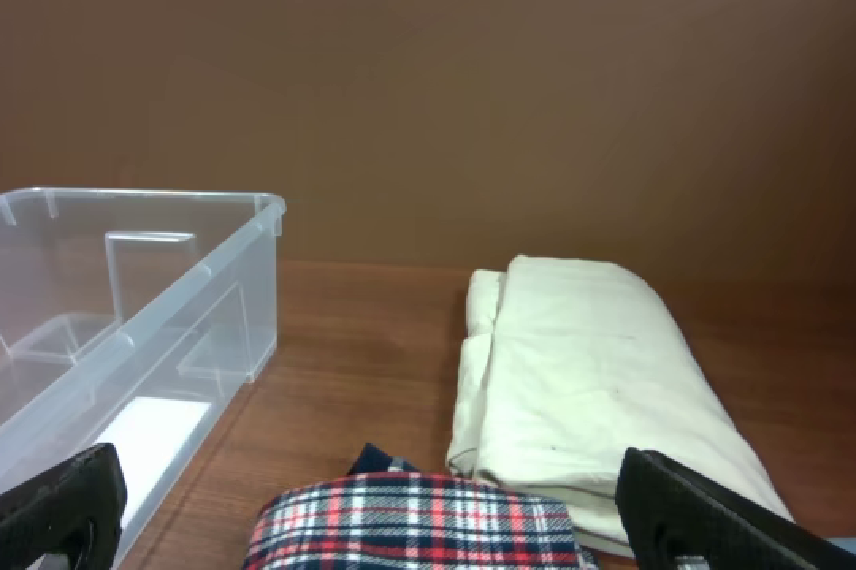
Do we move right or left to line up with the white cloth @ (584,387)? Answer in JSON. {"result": "right"}
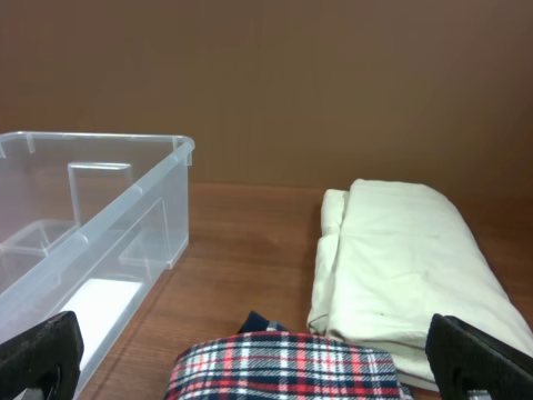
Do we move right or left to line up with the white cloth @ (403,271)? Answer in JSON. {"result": "right"}
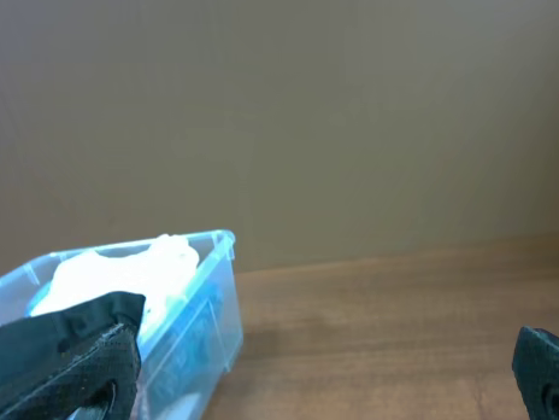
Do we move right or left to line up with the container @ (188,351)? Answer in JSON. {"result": "left"}
